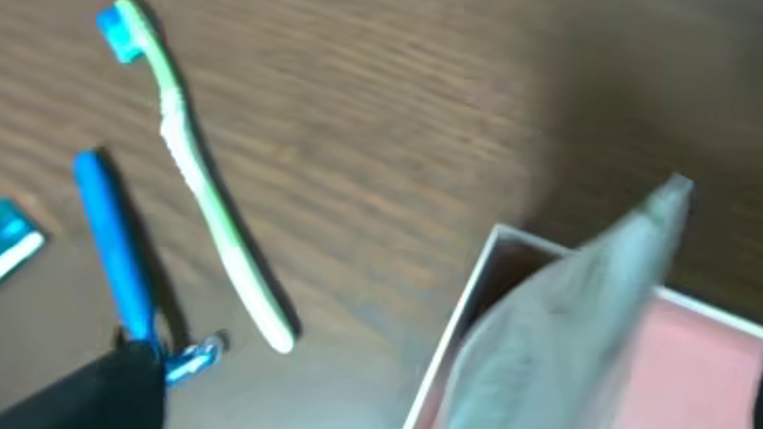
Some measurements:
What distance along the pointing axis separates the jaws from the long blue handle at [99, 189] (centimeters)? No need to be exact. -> 19 cm along the approach axis.
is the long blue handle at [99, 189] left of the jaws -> Yep.
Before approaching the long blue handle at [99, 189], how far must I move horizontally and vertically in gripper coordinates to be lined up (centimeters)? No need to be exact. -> Go 16 cm left and 7 cm down.
